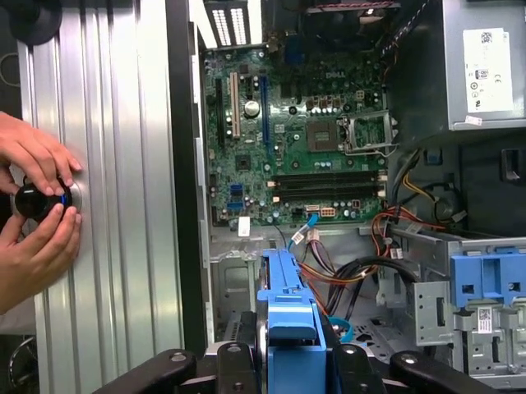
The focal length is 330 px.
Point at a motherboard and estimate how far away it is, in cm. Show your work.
Pixel: (300, 133)
Endpoints: (297, 65), (301, 222)
Span in the image = sqrt((301 - 297)^2 + (222 - 65)^2) = 157 px
True span ≈ 21.8 cm
Distance = focal length * true span / span in the image = 330 * 21.8 / 157 = 45.8 cm
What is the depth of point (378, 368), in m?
0.111
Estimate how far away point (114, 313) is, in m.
0.478
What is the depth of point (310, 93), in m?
0.450
